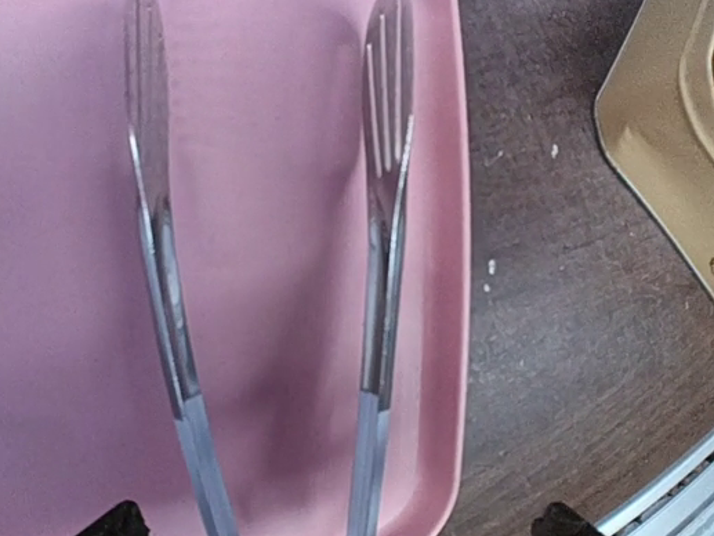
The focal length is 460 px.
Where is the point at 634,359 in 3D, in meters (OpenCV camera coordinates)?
(0.114, 0.036, 0.165)

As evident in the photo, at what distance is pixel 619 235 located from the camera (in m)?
0.162

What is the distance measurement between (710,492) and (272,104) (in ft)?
0.927

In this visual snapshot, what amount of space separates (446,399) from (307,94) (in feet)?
0.329

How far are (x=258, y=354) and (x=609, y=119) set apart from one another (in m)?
0.148

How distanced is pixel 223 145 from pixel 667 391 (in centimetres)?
20.3

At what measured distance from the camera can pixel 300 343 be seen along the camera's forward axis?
13.1cm

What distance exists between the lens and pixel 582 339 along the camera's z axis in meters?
0.158

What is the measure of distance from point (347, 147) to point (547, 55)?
90mm

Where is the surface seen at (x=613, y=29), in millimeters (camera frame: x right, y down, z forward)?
(112, -104, 164)

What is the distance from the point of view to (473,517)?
0.487ft

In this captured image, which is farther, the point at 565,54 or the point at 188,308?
the point at 565,54

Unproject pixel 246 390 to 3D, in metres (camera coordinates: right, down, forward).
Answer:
(-0.032, 0.035, 0.128)

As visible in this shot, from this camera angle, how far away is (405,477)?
139 millimetres

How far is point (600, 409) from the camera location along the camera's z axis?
0.529ft

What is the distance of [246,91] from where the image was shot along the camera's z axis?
0.418 feet

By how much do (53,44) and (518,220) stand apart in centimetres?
16.2

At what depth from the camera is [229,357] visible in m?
0.127

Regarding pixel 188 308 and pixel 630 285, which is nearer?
pixel 188 308

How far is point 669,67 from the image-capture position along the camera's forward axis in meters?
0.122

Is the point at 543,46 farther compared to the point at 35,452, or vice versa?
the point at 543,46
